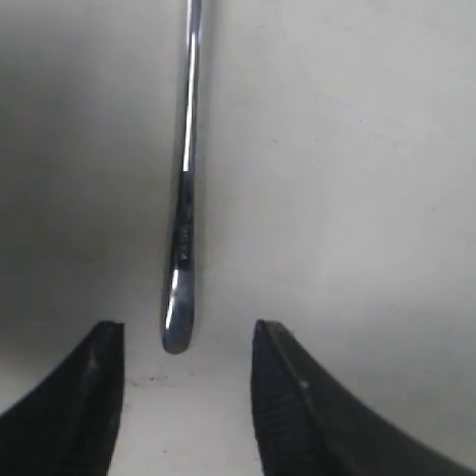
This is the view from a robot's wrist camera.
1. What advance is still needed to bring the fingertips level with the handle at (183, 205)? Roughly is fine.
About 5 cm
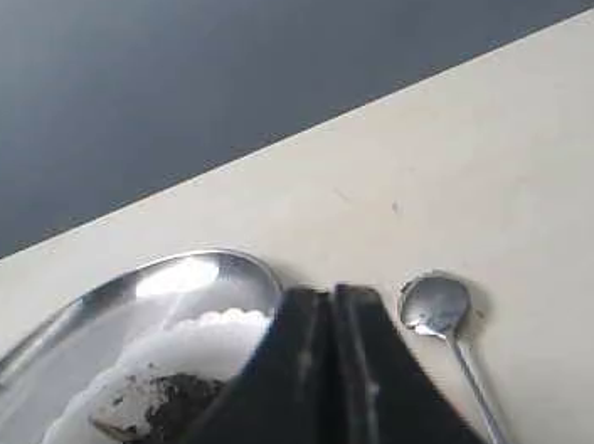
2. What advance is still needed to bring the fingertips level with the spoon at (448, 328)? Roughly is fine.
About 26 cm
